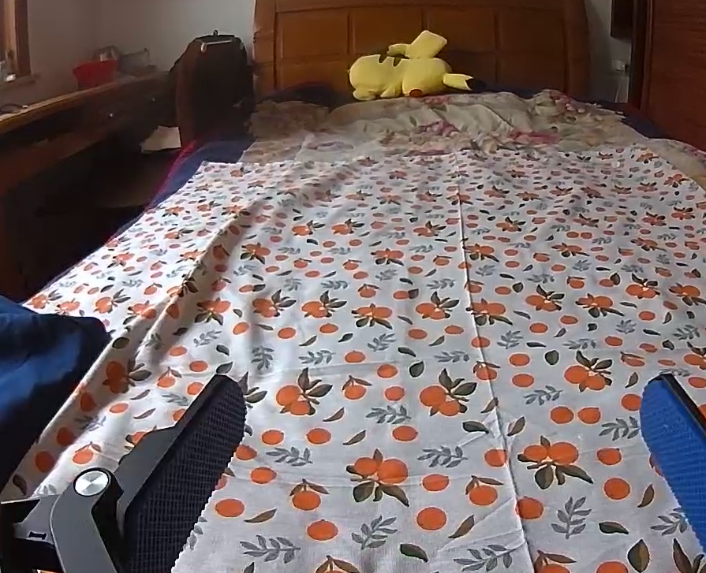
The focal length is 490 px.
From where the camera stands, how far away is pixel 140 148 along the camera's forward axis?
5.587 ft

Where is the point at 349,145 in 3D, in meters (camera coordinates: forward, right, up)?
(1.369, -0.016, 0.406)

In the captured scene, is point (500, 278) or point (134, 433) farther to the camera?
point (500, 278)

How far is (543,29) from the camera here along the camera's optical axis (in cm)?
180.9

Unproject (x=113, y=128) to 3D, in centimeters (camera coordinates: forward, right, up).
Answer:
(161.9, -93.2, 56.2)

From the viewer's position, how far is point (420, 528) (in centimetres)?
30.9

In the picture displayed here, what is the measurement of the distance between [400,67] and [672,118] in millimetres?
1067

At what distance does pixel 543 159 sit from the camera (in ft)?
3.68

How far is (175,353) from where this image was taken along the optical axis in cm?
53.2

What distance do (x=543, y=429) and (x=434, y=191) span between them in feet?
2.26

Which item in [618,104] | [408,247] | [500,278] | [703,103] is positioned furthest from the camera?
[618,104]

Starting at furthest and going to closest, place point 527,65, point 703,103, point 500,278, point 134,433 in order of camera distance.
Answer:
point 527,65 > point 703,103 > point 500,278 > point 134,433

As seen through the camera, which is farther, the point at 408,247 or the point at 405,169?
the point at 405,169

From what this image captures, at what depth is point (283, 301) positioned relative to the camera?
0.63 metres

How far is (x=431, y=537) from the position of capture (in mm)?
300

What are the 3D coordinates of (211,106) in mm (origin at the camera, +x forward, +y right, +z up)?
(1505, -493, 586)

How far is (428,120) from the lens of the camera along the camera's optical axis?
1.61m

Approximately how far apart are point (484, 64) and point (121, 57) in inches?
68.34

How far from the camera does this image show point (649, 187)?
35.20 inches

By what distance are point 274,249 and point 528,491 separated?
554 mm

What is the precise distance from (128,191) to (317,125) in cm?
69.7

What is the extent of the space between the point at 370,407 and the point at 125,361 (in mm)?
286

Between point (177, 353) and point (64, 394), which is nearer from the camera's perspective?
point (64, 394)
